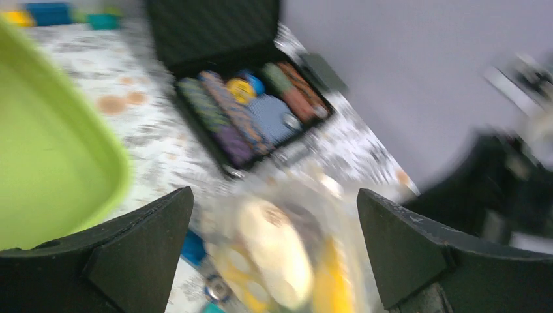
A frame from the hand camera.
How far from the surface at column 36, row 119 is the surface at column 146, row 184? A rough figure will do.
173 millimetres.
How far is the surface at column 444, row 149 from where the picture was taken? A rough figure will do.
650 millimetres.
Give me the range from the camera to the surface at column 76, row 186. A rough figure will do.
369 millimetres.
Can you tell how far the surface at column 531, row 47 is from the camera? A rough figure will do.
480 millimetres.
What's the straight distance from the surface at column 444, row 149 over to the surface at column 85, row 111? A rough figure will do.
701 millimetres.
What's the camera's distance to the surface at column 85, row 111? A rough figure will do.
357 millimetres.
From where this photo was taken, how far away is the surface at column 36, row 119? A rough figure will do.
387 millimetres.
